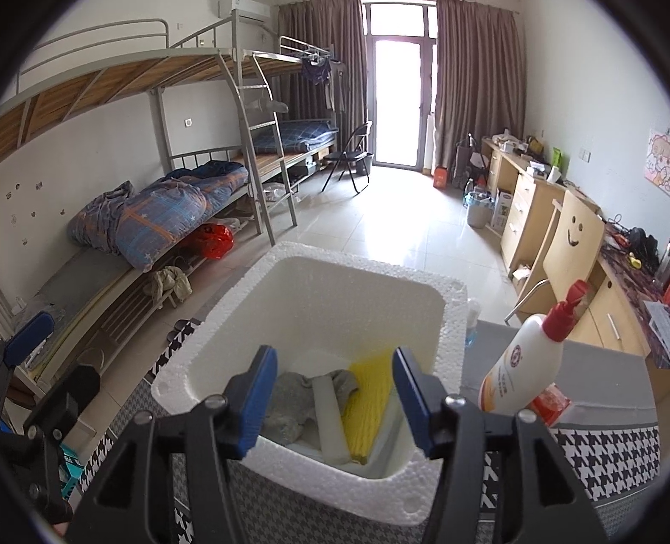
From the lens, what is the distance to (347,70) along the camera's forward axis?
8.362 feet

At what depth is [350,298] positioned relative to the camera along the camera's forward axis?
0.709 ft

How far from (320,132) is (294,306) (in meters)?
3.089

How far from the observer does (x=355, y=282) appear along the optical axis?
206mm

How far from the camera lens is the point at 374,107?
2.901 metres

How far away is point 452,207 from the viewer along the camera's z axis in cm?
241.1

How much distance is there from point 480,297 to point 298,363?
1.497 m

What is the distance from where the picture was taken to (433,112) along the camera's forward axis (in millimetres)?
2708

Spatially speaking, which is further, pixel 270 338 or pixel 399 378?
pixel 270 338

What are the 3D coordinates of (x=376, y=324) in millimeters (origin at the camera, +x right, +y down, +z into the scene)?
(36, 45, 221)

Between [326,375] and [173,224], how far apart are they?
42.34 inches

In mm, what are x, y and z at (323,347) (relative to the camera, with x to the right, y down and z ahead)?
(-12, 78, 263)

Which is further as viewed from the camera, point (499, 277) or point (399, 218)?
point (399, 218)

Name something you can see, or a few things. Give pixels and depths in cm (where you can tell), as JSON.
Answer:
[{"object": "red packet", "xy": [550, 403]}, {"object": "white foam strip", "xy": [329, 416], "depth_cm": 21.1}, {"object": "red pump", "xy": [529, 365], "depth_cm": 16.4}, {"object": "blue bottle", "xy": [472, 331], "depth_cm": 22.5}, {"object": "grey cloth", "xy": [291, 403], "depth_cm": 23.3}, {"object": "houndstooth-covered table", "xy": [609, 454]}]

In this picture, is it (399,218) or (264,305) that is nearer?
(264,305)

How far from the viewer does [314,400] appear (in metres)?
0.233

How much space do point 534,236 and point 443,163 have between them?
6.564 ft

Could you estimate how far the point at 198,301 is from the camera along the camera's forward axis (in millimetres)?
1402
